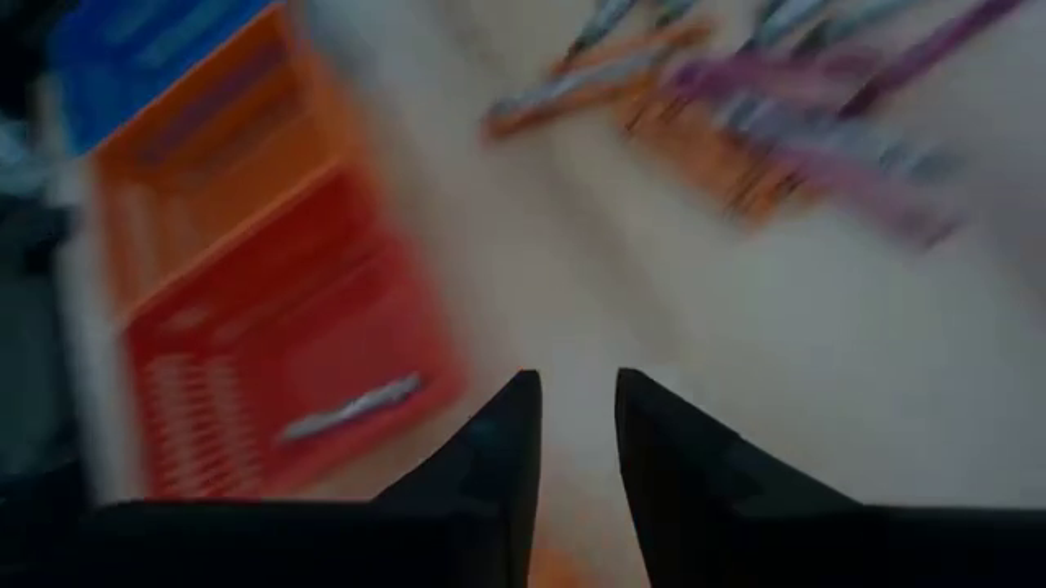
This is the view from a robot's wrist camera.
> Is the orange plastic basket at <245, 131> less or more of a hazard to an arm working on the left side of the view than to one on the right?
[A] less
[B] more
[B]
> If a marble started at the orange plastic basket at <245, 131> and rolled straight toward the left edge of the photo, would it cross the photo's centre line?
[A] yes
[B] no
[B]
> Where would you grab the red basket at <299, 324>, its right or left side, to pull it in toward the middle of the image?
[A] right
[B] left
[A]
